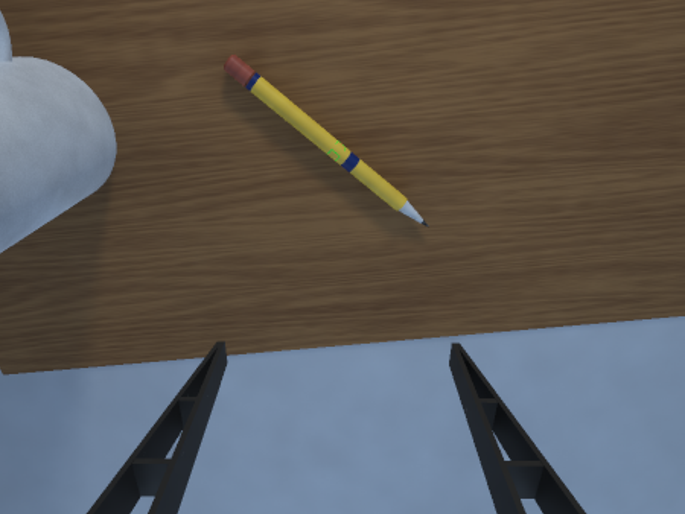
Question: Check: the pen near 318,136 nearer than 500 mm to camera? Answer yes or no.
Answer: Yes.

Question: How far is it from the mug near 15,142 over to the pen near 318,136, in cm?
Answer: Best guess: 13.8 cm.

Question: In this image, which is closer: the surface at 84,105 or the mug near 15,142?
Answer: That would be the mug near 15,142.

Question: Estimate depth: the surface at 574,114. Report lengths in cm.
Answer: Close to 26.3 cm.

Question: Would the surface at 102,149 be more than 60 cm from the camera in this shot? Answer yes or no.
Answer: No.

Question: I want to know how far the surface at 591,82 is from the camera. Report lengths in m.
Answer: Estimated at 0.256 m.

